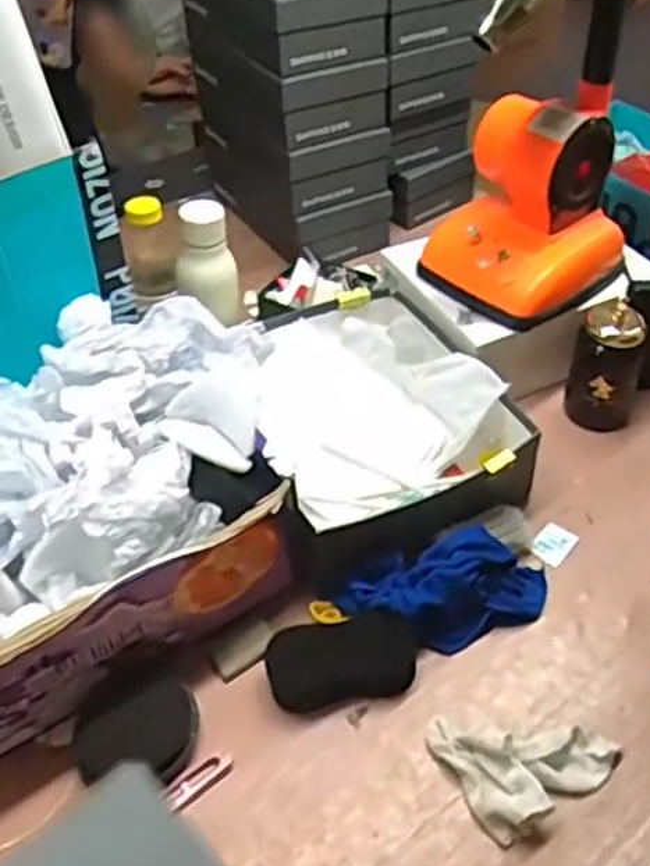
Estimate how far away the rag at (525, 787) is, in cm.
68.4
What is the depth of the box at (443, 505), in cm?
91.7
